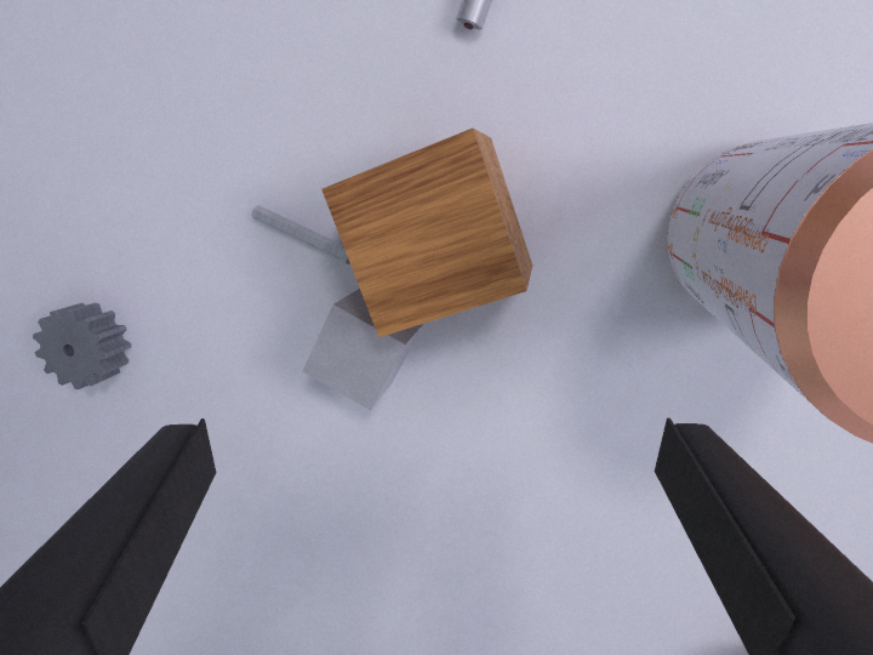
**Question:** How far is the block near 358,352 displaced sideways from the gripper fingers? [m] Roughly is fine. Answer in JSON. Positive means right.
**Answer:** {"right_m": -0.03}

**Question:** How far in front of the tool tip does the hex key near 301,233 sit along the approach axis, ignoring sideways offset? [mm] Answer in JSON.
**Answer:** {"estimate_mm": 161}

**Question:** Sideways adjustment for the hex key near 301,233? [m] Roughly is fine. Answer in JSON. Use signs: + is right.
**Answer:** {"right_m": -0.06}

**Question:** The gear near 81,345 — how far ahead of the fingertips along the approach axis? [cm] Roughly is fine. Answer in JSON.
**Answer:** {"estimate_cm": 16}

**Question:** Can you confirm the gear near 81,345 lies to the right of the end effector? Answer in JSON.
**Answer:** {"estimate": false}

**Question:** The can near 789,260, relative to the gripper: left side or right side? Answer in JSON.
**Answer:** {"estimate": "right"}

